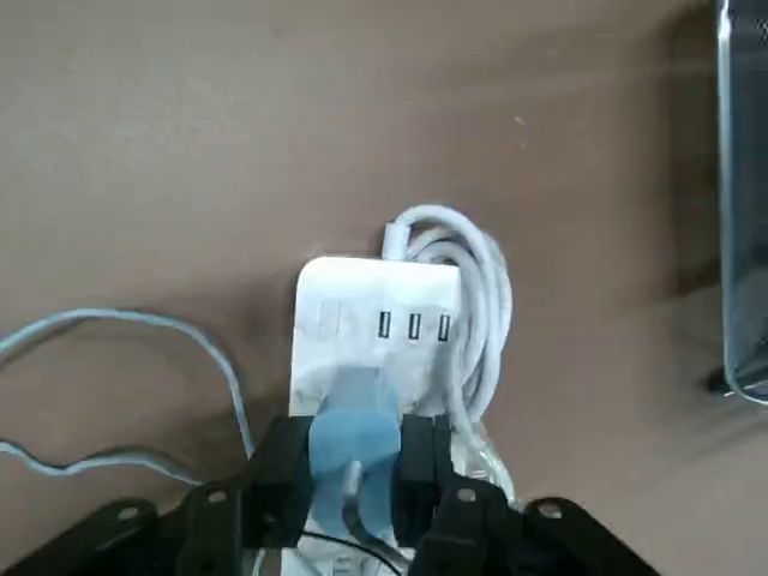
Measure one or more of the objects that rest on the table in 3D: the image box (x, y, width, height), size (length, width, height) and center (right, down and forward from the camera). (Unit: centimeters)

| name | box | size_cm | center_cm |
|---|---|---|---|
| coiled white cable | [382, 205, 133, 297] | [12.6, 4.9, 6.2] | [3.7, 2.3, 22.3] |

